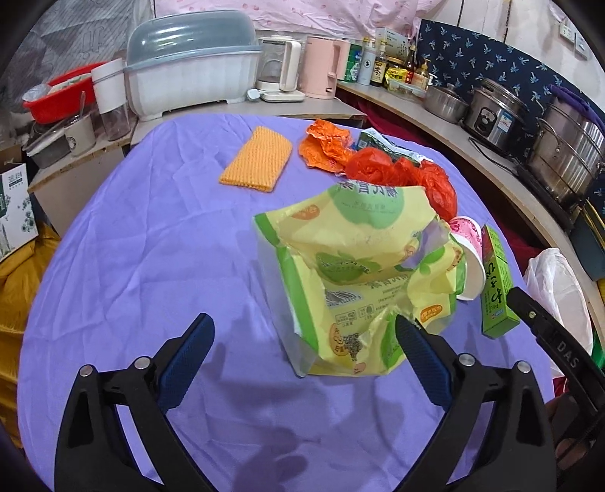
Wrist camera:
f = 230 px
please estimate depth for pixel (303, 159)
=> About 32.6 centimetres.
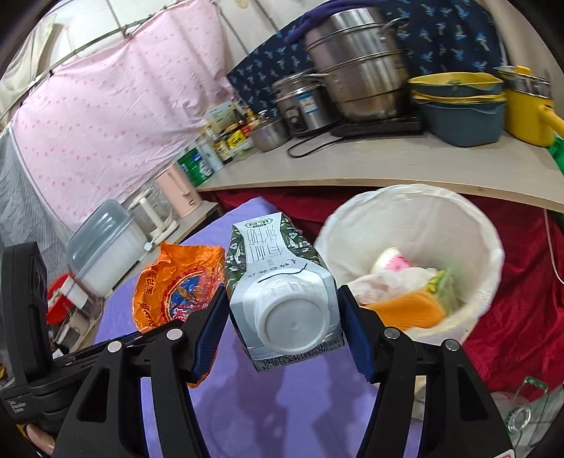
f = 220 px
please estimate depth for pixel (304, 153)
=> About 64.5 centimetres.
